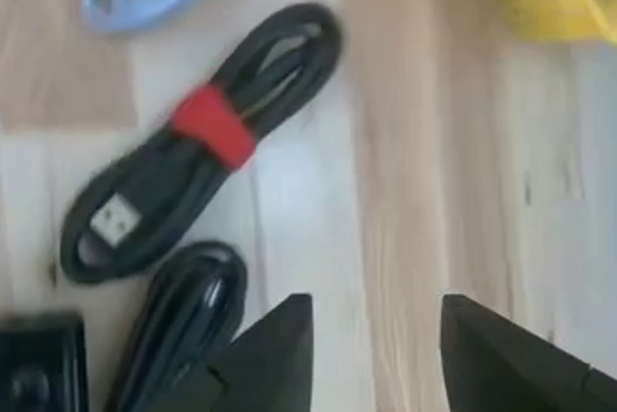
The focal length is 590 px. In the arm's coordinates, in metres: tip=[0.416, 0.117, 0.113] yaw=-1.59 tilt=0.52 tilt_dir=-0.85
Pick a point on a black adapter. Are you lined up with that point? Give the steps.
Black adapter: pixel (31, 374)
Where the gripper would land: (234, 260)
Error right in the picture ~ -0.064 m
Error up in the picture ~ -0.030 m
Picture right, in the arm's axes = (cos(yaw), sin(yaw)) = (cos(-1.59), sin(-1.59)) = (-0.019, -1.000)
Picture up, in the arm's axes = (-sin(yaw), cos(yaw)) = (1.000, -0.019)
Move = error right * picture right + error up * picture up = -0.064 * (-0.019, -1.000) + (-0.030) * (1.000, -0.019) = (-0.029, 0.065) m
New position = tip + move = (0.416, 0.117) + (-0.029, 0.065) = (0.387, 0.182) m
Distance to move = sqrt((-0.029)**2 + 0.065**2) = 0.071 m
Lined up (within 0.02 m)? 0.071 >= 0.02, so no
